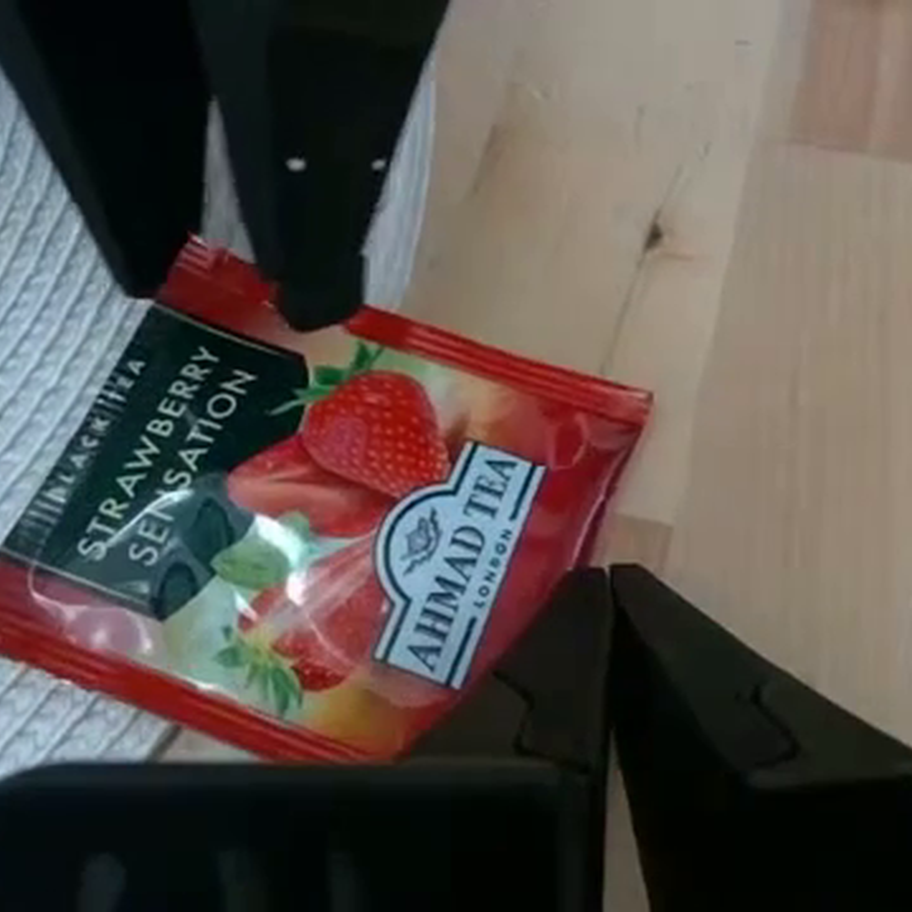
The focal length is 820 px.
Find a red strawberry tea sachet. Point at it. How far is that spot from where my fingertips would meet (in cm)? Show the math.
Where the fingertips would meet: at (614, 606), depth ≈ 11.0 cm
Red strawberry tea sachet: at (305, 530), depth ≈ 12.0 cm
Forward = object depth - fingertip depth = 12.0 - 11.0 = 1.0 cm
Right of the fingertips ≈ -4.4 cm
Down from the fingertips ≈ -0.9 cm
Straight-line distance = √(forward² + right² + down²) = √(1.0² + (-4.4)² + (-0.9)²) = 4.6 cm
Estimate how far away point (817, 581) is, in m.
0.116
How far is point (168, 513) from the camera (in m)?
0.122
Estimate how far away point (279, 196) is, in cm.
9.8
